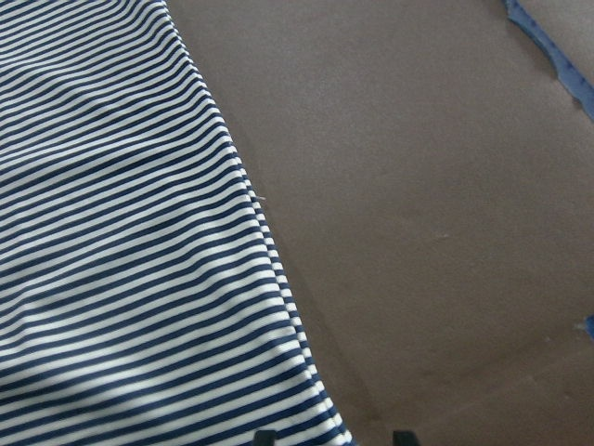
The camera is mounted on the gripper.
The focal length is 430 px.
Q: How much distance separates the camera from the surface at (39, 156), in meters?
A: 0.222 m
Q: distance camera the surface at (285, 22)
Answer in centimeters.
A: 23.5 cm
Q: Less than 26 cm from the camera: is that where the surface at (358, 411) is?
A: yes
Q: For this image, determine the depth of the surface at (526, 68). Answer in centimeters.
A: 20.2 cm
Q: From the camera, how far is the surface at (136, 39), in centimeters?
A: 24.4 cm
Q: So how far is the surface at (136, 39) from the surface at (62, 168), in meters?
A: 0.086 m
